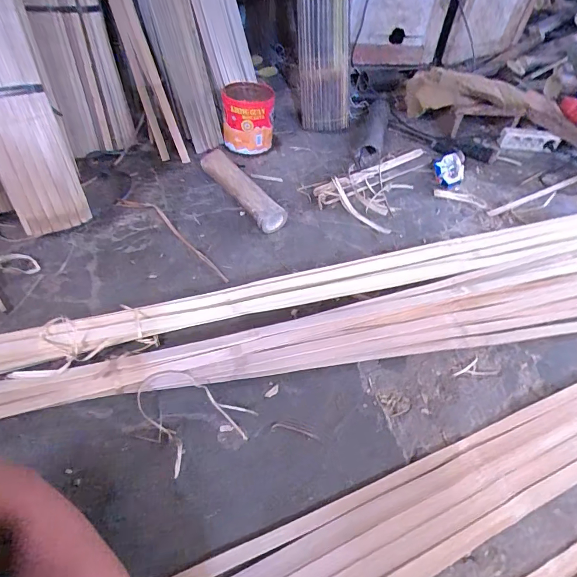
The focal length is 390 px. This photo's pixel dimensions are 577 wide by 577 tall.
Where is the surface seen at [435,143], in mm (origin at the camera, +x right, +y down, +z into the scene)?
(476, -470, 1254)

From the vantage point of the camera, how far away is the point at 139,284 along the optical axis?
2.605 ft

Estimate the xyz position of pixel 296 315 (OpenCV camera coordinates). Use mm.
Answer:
(17, 53, 774)

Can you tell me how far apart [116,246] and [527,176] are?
1.20 meters

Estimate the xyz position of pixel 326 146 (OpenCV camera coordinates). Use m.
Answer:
(0.124, -0.459, 1.255)

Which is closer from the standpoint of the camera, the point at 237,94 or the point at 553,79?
the point at 237,94

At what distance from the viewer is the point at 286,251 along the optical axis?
877 mm

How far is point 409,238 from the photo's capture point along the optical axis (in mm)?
971

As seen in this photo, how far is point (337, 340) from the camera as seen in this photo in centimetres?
71.9

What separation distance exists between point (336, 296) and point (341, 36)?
97.8cm

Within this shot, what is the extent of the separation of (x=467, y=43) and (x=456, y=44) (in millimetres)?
56

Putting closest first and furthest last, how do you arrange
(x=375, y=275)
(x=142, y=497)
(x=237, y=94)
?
(x=142, y=497) < (x=375, y=275) < (x=237, y=94)

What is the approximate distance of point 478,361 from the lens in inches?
28.96

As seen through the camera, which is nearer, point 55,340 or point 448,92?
point 55,340

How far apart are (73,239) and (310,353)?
60.3 centimetres

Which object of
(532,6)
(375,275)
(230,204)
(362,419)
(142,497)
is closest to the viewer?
(142,497)

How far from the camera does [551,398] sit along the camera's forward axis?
0.69 m

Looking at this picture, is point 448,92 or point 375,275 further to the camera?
point 448,92

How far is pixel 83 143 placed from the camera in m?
1.14

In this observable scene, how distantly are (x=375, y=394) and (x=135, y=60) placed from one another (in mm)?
1210

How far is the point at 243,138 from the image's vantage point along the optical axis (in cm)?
114.9

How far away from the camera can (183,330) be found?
2.322 feet

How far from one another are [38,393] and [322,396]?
0.44m
